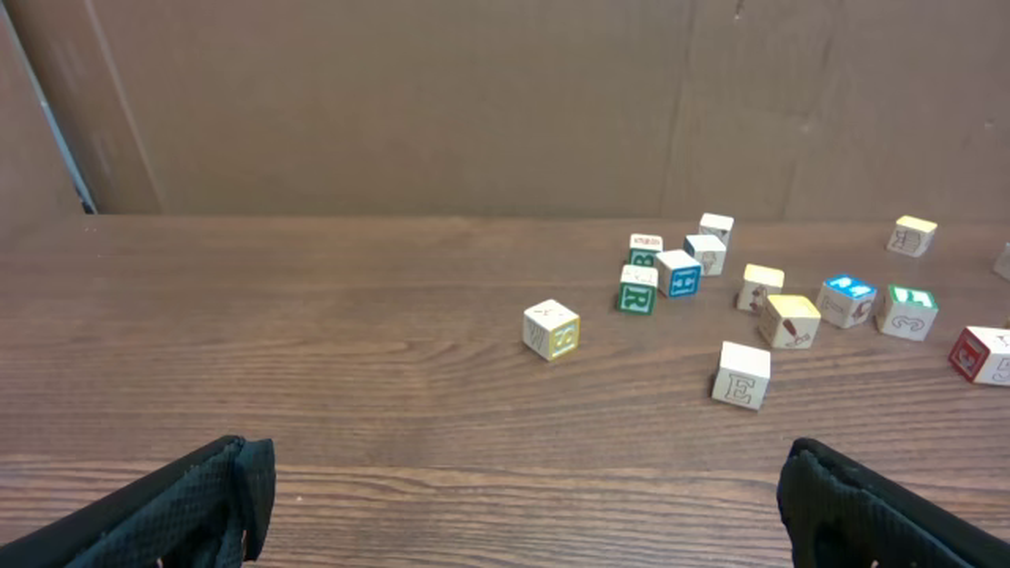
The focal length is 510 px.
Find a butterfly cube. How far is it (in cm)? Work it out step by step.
Location: (846, 294)
Edge pixels: (836, 324), (854, 278)
Size in pixels = √((854 - 836)² + (324 - 278)²) = 49 px
Real size ≈ 4.0 cm
Depth = focal length × real size / size in pixels = 510 × 4.0 / 49 = 41.6 cm
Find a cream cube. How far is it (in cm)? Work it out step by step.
Location: (763, 278)
Edge pixels: (754, 313), (766, 267)
Size in pixels = √((766 - 754)² + (313 - 267)²) = 48 px
Real size ≈ 4.1 cm
Depth = focal length × real size / size in pixels = 510 × 4.1 / 48 = 43.6 cm
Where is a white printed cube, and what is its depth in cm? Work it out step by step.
Location: (745, 362)
Edge pixels: (735, 404), (749, 348)
Size in pixels = √((749 - 735)² + (404 - 348)²) = 58 px
Real size ≈ 3.9 cm
Depth = focal length × real size / size in pixels = 510 × 3.9 / 58 = 34.3 cm
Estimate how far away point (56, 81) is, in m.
0.625
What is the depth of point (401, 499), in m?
0.282
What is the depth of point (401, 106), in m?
0.593
